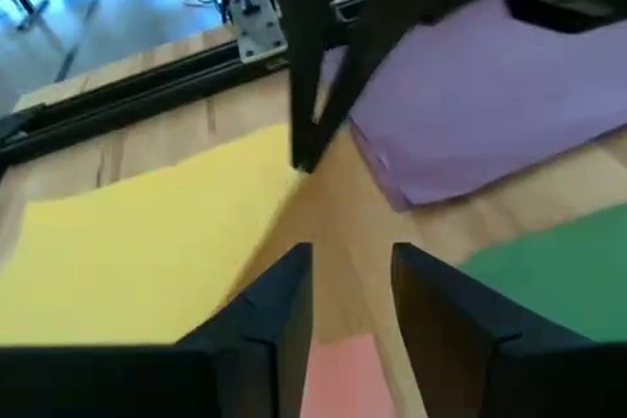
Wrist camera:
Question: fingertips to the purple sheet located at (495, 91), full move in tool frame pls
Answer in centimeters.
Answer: 12.4 centimeters to the right, then 2.1 centimeters up, then 23.2 centimeters forward

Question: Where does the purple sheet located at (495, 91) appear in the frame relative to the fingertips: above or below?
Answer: Above

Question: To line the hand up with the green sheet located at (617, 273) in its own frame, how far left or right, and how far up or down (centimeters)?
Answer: 14.0 centimeters to the right, then 5.4 centimeters down

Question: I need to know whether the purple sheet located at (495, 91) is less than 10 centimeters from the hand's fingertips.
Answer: Nope

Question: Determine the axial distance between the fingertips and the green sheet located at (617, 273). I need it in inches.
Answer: 3.4 inches

